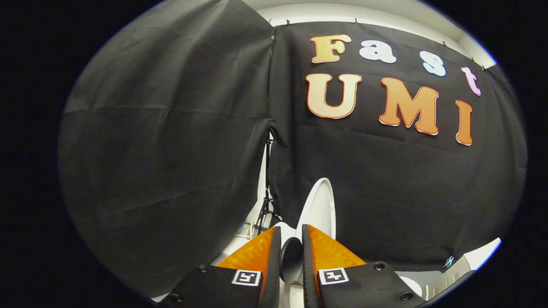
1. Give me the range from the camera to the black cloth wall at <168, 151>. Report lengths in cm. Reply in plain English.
From where the picture was taken, the black cloth wall at <168, 151> is about 54.3 cm away.
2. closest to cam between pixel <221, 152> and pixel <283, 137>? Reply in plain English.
Between pixel <283, 137> and pixel <221, 152>, the nearer to the camera turns out to be pixel <221, 152>.
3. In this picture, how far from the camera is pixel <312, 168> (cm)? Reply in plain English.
The distance from the camera to pixel <312, 168> comes out to 107.1 cm.
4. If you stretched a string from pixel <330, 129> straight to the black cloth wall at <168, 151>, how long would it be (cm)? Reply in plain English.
distance from pixel <330, 129> to the black cloth wall at <168, 151> is roughly 88.2 cm
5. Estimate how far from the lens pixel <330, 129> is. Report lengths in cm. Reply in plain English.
The range from the camera to pixel <330, 129> is 96.1 cm.
